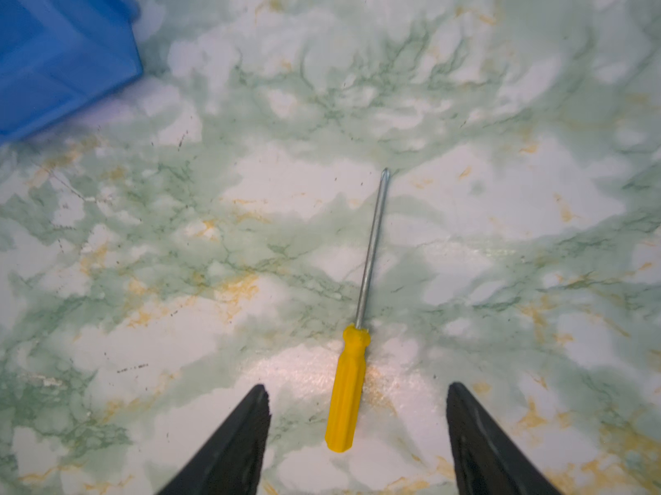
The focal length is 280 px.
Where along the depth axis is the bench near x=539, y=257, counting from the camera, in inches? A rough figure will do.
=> approx. 6 in
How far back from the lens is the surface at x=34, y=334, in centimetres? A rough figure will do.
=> approx. 24 cm
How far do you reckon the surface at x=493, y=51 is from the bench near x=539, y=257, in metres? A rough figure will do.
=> approx. 0.12 m
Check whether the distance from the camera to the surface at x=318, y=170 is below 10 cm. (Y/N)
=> N
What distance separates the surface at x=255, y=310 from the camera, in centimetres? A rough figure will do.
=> approx. 20 cm
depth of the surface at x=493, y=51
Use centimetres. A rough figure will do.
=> approx. 16 cm
